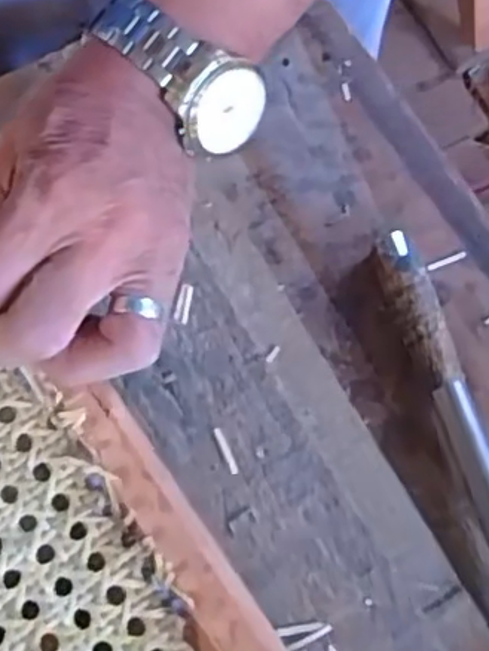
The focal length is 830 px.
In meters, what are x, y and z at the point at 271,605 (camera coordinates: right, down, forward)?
(0.010, 0.110, 0.347)

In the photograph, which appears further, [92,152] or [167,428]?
[167,428]

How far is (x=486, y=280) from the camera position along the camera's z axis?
1.541 ft

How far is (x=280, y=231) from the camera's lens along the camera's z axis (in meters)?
0.475

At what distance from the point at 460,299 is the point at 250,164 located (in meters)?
0.142

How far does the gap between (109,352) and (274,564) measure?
0.115 meters

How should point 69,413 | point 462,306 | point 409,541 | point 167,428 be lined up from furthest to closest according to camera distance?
point 462,306
point 409,541
point 167,428
point 69,413

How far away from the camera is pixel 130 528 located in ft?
1.057

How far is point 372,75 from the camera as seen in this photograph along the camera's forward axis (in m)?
0.496

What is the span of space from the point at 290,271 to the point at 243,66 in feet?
0.523

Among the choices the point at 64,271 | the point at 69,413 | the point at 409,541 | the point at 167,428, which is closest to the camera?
the point at 64,271

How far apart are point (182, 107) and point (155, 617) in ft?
0.627

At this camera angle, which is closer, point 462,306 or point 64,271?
point 64,271

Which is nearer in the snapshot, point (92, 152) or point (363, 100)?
point (92, 152)

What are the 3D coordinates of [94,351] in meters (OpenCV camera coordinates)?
(-0.056, 0.009, 0.310)

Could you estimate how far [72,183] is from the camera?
293mm

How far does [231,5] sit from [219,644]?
0.236 m

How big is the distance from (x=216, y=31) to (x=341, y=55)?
0.660 feet

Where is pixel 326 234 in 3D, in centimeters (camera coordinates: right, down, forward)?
(4.7, -5.2, 47.4)

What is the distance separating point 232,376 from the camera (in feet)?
1.221

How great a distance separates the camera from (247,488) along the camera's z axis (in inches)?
14.10

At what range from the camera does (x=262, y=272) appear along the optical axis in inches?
17.67

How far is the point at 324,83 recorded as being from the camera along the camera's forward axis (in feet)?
1.647
